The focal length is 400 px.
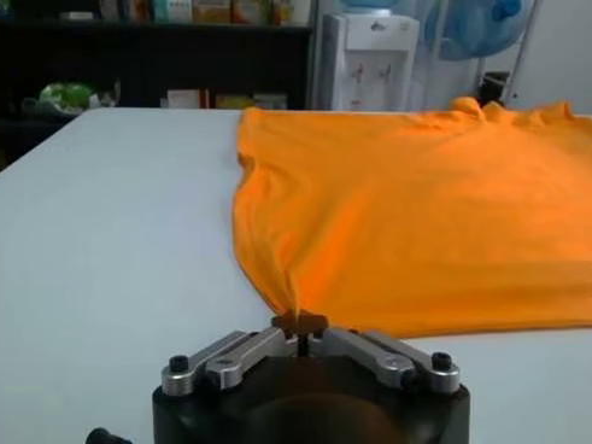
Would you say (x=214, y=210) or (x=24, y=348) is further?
(x=214, y=210)

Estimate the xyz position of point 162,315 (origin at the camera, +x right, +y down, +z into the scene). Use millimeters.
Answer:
(-79, 55, 229)

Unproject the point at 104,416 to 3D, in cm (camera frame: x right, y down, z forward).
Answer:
(-8.7, 8.8, 17.3)

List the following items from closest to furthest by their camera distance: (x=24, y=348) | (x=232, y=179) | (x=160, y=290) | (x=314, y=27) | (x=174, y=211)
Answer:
(x=24, y=348)
(x=160, y=290)
(x=174, y=211)
(x=232, y=179)
(x=314, y=27)

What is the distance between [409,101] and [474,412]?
1.89 metres

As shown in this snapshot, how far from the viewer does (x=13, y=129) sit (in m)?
1.50

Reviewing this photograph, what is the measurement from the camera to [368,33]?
1.39m

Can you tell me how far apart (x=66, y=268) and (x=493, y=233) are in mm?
324

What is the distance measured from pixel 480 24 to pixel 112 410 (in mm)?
1603

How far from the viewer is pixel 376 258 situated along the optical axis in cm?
29.2

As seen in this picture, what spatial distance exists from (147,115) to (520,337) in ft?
1.74

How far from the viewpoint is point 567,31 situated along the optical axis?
5.966 ft

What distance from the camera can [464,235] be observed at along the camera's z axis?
1.062 ft

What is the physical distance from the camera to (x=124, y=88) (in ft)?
5.64

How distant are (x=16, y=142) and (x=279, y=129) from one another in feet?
5.84

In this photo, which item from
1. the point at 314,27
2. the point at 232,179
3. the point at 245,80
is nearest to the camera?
the point at 232,179

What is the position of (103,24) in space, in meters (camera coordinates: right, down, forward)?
(-0.711, -0.725, 1.430)

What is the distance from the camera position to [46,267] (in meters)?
0.26

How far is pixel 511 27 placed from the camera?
53.76 inches

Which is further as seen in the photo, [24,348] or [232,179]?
[232,179]

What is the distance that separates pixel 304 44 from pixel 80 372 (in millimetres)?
1707

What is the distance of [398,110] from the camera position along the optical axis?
155.7cm
